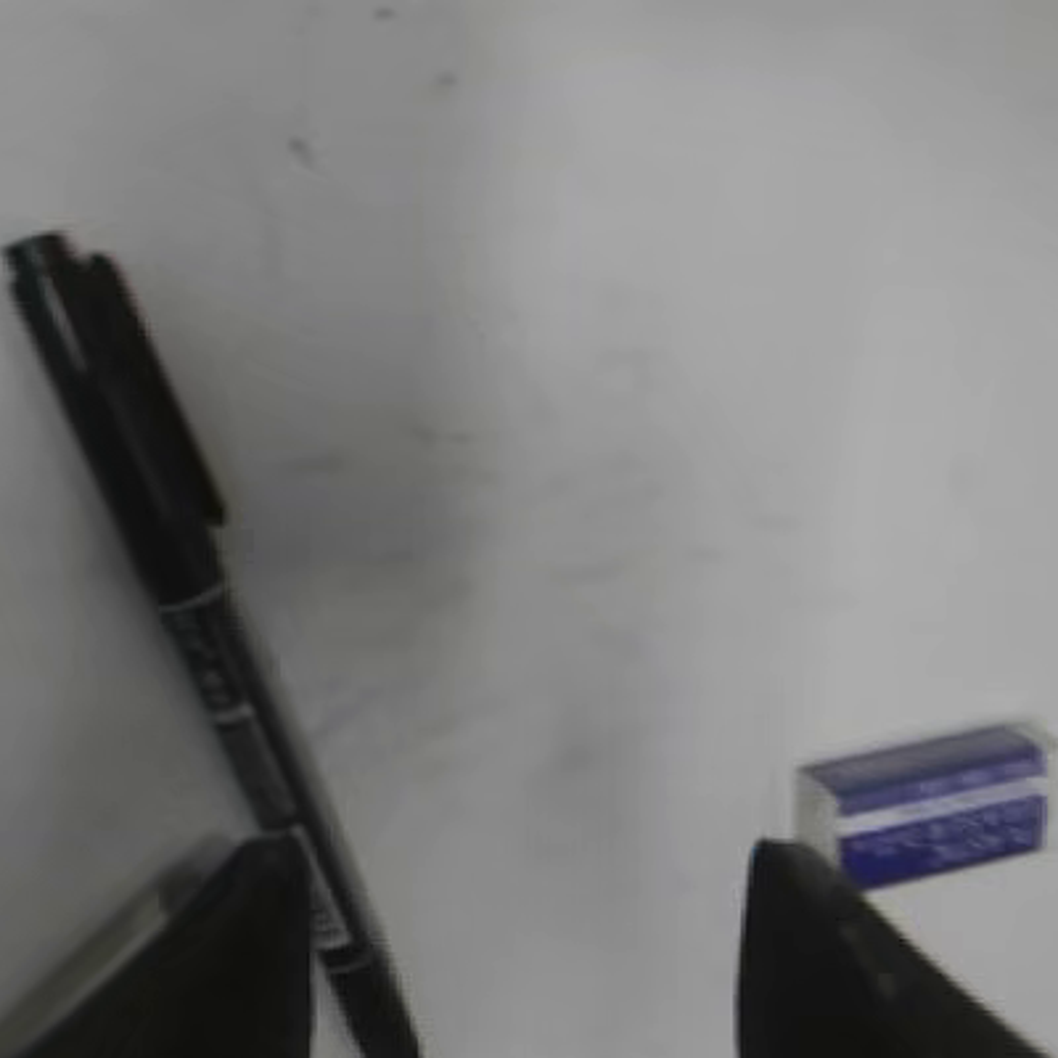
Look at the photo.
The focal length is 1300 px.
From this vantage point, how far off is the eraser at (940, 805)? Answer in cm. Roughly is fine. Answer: 23 cm
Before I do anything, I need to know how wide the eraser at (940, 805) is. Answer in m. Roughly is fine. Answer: 0.02 m
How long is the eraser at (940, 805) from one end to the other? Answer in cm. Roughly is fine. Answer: 5 cm
